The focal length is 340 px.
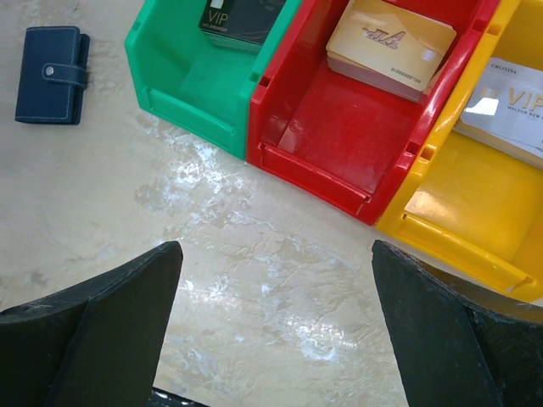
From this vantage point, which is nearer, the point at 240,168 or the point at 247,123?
the point at 247,123

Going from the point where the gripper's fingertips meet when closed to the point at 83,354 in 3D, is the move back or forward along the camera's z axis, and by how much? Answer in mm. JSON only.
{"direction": "back", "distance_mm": 74}

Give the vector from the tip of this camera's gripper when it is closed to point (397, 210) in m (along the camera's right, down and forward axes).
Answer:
(0.087, -0.016, 0.091)

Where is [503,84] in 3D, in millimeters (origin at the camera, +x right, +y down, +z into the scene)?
(169, -93, 247)

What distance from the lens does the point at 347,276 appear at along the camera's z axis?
296mm

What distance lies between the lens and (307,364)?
29.9cm

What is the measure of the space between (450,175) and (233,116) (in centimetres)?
20.3

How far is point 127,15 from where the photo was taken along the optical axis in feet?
1.185

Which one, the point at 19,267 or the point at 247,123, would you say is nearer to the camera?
the point at 247,123

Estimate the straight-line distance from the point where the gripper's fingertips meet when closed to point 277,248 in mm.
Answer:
163

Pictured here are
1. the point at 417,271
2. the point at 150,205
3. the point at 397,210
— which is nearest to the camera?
the point at 417,271

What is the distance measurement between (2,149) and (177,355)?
317mm

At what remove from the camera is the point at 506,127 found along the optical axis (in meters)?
0.246

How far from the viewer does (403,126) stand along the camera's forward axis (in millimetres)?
289

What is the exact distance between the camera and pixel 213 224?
0.326 metres

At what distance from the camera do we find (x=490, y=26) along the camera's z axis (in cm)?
20.9

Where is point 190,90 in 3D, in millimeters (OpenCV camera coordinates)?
(-89, -120, 338)

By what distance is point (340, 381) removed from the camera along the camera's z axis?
0.292 meters

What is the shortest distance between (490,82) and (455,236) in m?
0.121

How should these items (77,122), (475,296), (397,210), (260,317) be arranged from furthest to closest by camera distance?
(77,122), (260,317), (397,210), (475,296)

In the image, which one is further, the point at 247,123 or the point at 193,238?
the point at 193,238

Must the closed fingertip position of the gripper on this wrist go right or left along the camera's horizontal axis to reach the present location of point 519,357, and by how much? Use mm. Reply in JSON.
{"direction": "right", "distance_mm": 44}

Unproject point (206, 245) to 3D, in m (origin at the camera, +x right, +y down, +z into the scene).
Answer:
(-0.070, 0.036, 0.327)

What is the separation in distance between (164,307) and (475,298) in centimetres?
10.4

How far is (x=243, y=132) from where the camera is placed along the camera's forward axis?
267 millimetres

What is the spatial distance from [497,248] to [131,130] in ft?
1.193

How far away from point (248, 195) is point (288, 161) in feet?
0.229
